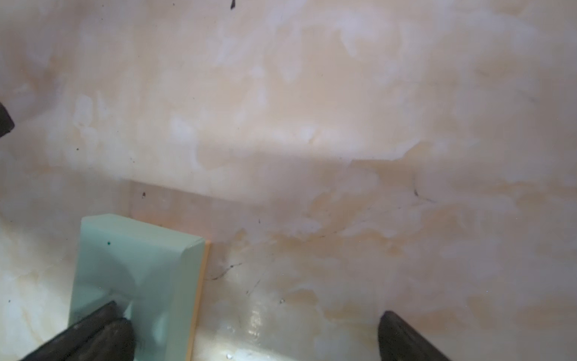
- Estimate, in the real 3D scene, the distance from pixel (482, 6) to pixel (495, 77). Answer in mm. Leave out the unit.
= 25
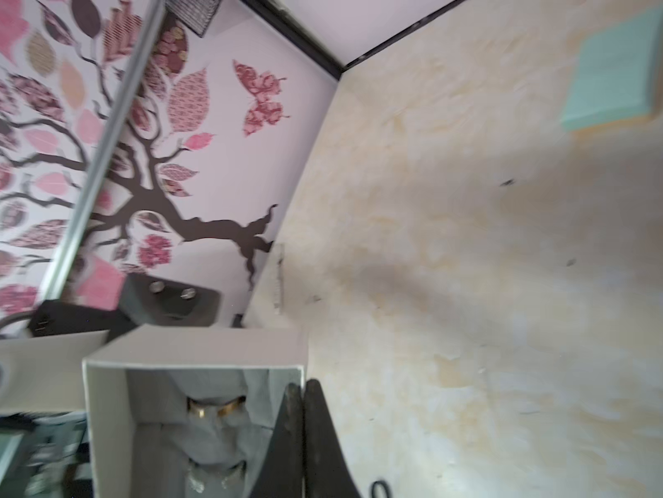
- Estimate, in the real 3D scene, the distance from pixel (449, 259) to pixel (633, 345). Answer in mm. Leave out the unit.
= 149
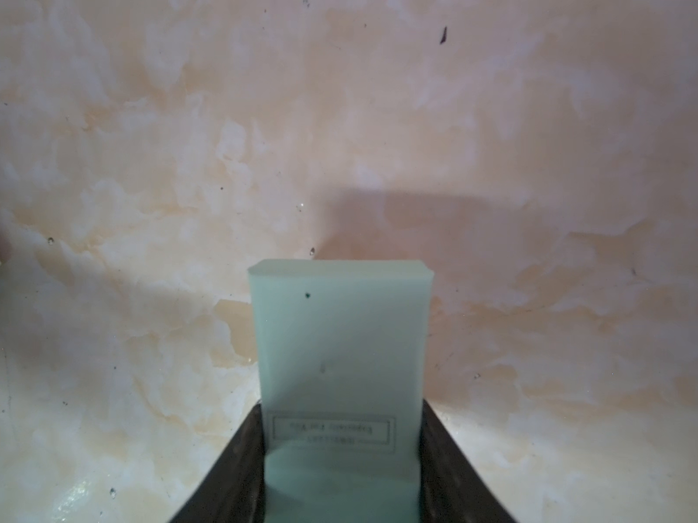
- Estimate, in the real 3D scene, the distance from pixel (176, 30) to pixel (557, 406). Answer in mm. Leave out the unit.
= 227
